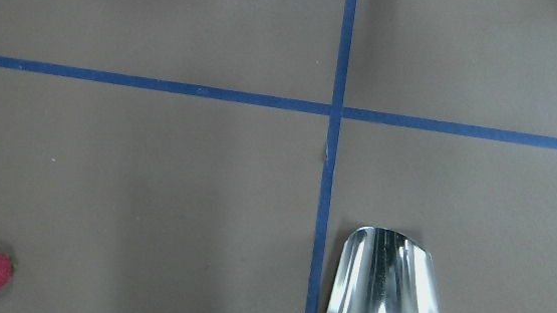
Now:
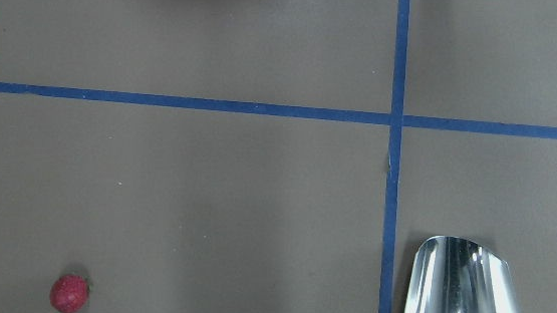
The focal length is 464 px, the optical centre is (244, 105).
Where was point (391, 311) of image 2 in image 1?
[319, 299]
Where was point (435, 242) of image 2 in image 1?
[364, 233]
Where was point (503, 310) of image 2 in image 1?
[424, 300]
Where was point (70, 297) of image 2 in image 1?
out of view
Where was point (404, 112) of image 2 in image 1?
[345, 104]
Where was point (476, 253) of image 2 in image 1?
[402, 245]
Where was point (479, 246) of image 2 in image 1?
[405, 238]
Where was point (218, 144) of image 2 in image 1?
[157, 125]
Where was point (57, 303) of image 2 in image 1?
out of view
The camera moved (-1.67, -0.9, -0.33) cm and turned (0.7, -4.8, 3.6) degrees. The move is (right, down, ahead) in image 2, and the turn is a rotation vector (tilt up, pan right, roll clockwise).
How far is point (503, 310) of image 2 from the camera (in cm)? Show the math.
Match in image 1: (424, 300)
Lens distortion: small
Without the rotation = (424, 300) rotated by (-0.7, 4.8, -3.6) degrees = (484, 301)
Disparity in x = 484 - 503 = -19 px
Pixels from centre = 484 - 244 = 240 px
Depth = (focal length * move right - pixels from centre * move ahead) / disparity = (464 * (-1.67) - 240 * (-0.33)) / (-19) = (-774.88 - (-79.2)) / (-19) = -695.68 / (-19) = 36.6 cm
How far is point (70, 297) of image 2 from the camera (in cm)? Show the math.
Match in image 1: out of view, so can't triangulate
Depth: about 38.9 cm
